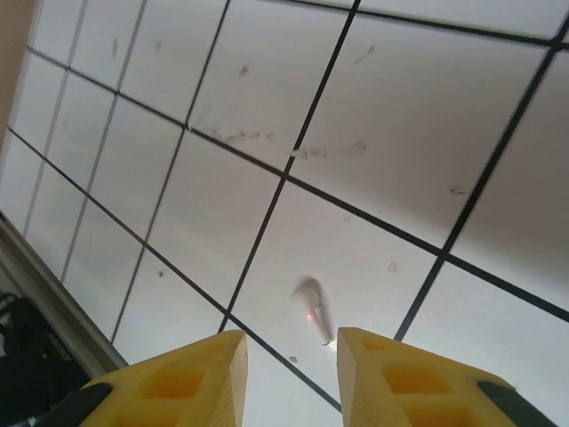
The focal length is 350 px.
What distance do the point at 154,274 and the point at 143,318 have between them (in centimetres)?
3.8

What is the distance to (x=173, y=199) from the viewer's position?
0.268m

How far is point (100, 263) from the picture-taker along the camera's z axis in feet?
1.044

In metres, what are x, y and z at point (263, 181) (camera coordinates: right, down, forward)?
(-0.013, -0.022, 0.224)

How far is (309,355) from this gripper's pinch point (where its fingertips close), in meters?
0.118

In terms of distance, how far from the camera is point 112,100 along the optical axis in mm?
317

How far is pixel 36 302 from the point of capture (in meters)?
0.377

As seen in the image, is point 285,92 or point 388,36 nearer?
point 388,36

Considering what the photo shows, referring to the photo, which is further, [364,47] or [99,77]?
[99,77]

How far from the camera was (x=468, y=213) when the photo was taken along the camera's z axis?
16.1 cm

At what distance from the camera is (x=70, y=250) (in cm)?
34.6

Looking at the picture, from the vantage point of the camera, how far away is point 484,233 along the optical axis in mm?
157

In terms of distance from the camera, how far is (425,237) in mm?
171

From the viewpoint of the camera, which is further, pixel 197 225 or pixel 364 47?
pixel 197 225

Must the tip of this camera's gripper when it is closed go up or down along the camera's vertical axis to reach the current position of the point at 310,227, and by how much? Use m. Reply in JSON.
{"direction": "up", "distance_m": 0.029}

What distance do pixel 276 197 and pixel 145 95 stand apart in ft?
0.528

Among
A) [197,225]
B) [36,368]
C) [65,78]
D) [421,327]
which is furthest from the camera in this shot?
[65,78]

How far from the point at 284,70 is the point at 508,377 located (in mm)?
200

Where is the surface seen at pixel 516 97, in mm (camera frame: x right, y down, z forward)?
(102, -52, 152)

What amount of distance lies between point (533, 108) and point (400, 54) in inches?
2.65

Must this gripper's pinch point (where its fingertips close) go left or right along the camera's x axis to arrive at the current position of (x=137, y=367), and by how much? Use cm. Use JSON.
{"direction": "left", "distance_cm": 3.1}

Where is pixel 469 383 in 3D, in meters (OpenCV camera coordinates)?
(0.033, 0.030, 0.062)

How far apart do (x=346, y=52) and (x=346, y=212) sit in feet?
0.296

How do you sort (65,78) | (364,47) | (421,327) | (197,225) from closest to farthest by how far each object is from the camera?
(421,327) < (364,47) < (197,225) < (65,78)

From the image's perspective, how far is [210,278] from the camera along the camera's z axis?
24.5cm

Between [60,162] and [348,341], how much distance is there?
386 mm

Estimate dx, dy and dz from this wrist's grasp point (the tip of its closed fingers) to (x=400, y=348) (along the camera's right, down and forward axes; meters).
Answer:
(0.023, -0.006, -0.017)
